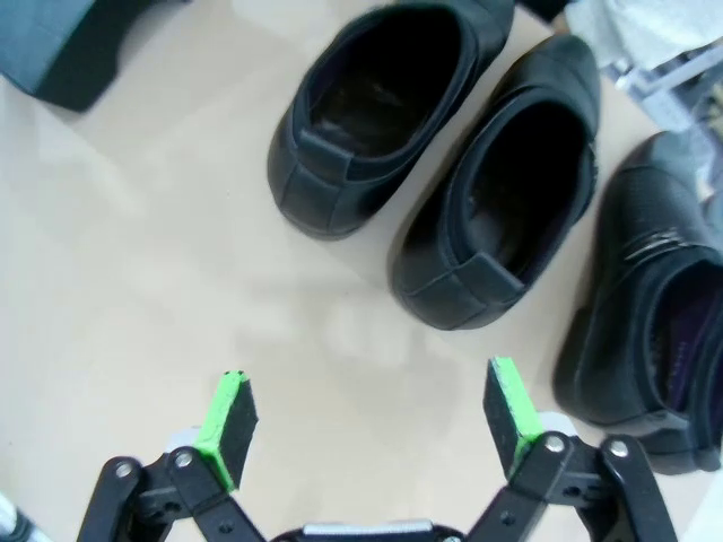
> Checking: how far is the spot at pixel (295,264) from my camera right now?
248 mm
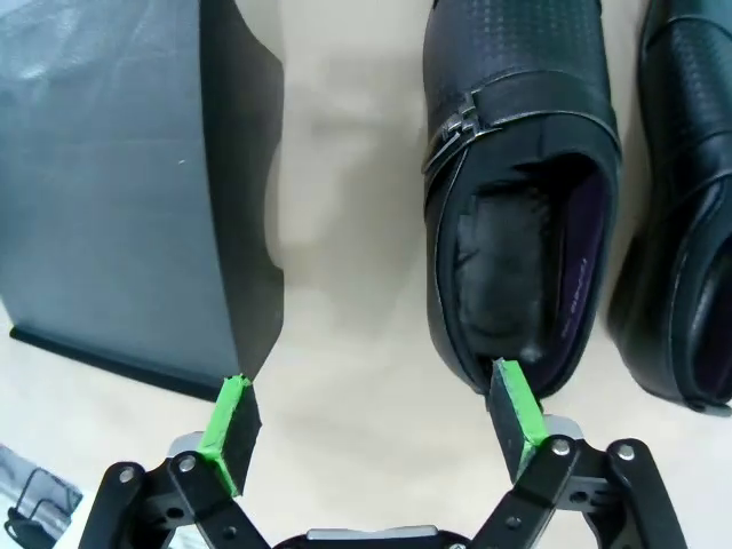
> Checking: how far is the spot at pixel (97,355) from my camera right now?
227 mm
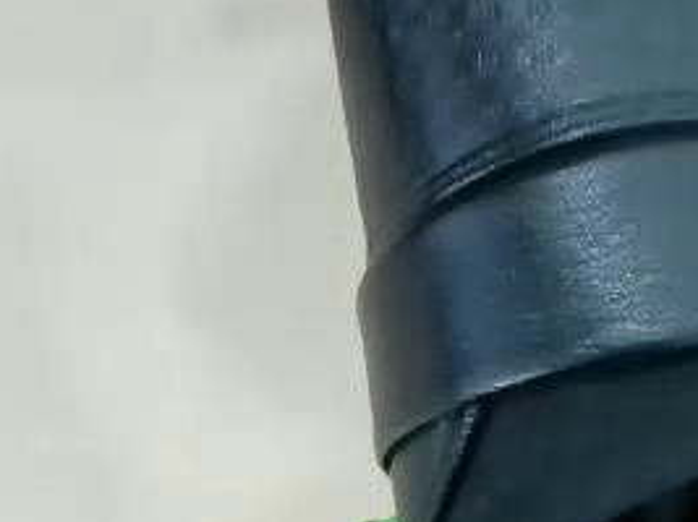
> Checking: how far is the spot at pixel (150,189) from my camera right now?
307 mm
